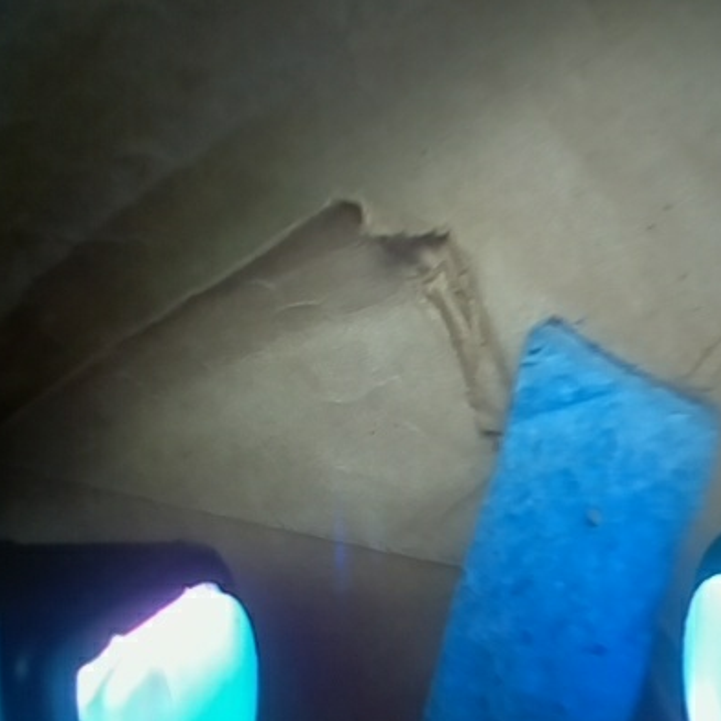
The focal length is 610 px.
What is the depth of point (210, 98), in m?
0.096
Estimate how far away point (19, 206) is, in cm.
8.6
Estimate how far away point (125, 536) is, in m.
0.101
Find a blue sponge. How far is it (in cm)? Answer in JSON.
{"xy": [571, 565], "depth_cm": 7.4}
